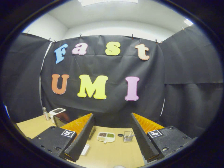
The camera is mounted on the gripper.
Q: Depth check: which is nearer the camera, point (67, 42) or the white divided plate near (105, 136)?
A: white divided plate near (105, 136)
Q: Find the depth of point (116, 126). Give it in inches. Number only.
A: 30.2
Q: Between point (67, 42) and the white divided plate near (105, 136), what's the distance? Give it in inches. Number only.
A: 61.8
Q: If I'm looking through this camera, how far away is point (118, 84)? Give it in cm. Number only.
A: 83.6
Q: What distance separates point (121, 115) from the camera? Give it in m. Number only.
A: 0.782
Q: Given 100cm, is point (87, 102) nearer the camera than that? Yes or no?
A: Yes
